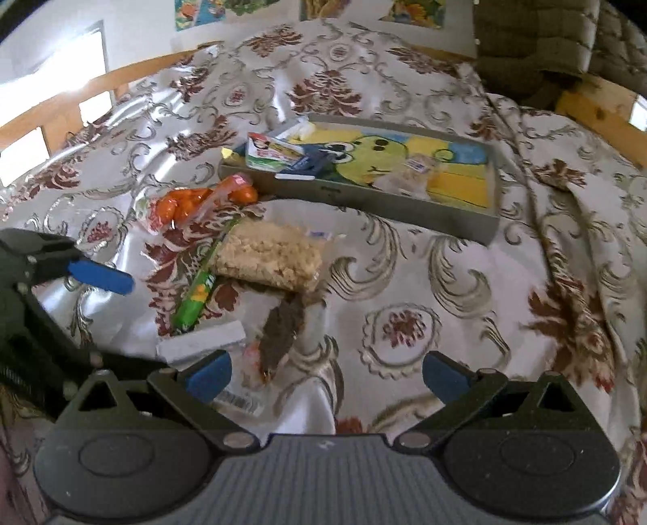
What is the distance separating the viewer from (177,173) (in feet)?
1.221

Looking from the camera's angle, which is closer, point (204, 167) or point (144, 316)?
point (144, 316)

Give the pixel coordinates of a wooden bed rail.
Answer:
(598, 101)

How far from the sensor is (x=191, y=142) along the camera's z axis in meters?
0.449

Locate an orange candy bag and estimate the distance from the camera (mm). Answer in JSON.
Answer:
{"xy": [189, 204], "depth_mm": 307}

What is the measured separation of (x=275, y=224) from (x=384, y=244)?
10.6 cm

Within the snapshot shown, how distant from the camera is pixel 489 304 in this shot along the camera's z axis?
225 millimetres

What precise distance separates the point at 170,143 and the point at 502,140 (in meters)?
0.601

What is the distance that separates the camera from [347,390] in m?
0.184

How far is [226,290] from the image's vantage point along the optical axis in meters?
0.252

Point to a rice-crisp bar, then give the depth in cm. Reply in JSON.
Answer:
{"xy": [268, 256], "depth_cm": 25.0}

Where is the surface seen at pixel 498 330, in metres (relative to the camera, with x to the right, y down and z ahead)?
(0.138, 0.041, 0.212)

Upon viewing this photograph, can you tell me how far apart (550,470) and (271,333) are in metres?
0.205

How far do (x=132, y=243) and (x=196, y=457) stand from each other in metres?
0.291

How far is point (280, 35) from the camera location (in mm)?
612

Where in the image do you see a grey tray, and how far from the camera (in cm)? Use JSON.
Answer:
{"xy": [404, 204], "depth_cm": 28.7}

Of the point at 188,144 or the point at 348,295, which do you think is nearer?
the point at 348,295

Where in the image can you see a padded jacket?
(545, 36)

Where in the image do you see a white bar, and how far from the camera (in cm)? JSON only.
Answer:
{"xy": [201, 341], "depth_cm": 21.1}

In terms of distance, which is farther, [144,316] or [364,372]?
[144,316]

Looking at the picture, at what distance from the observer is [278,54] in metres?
0.573

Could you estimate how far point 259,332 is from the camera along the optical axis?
0.734ft

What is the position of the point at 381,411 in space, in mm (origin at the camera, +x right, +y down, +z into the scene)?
(34, 84, 176)
